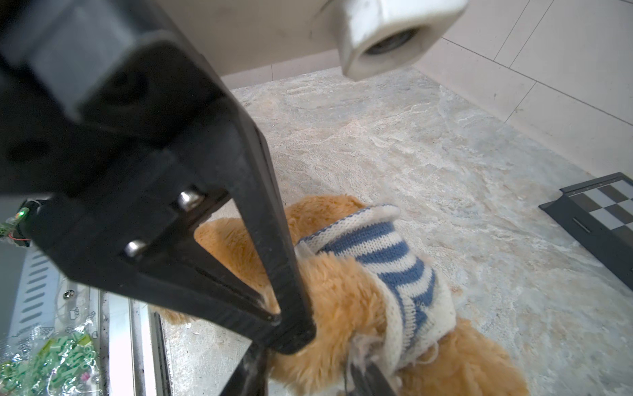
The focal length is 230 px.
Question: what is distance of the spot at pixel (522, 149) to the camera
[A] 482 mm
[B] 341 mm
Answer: A

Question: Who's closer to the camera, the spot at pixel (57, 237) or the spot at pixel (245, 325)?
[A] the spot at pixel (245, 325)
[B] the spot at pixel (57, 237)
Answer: B

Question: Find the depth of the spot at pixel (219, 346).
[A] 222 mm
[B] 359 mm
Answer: A

